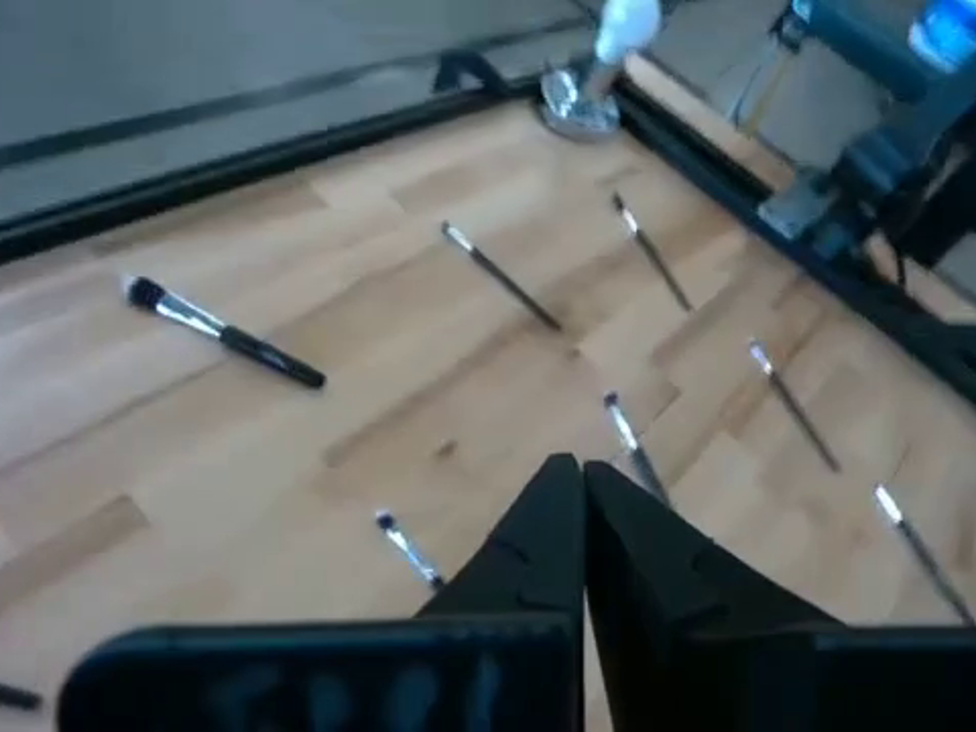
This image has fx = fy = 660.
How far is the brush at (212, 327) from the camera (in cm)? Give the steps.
True span: about 14.9 cm
Edges: (122, 282), (324, 383)
Span in the image = sqrt((324 - 122)^2 + (383 - 282)^2) = 226 px
Distance = focal length * true span / span in the image = 660 * 14.9 / 226 = 43.5 cm
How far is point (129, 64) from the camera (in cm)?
186.8
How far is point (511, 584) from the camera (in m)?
0.065
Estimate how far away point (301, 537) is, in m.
0.378
